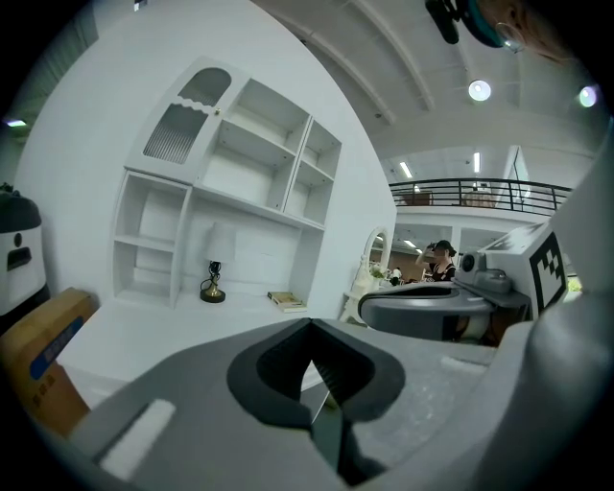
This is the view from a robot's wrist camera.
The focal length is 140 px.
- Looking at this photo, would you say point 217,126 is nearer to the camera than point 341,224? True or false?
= True
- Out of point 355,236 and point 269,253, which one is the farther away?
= point 355,236
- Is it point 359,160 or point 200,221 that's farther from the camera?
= point 359,160
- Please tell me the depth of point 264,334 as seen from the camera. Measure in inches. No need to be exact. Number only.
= 3
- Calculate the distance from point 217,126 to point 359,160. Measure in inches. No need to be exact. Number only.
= 54
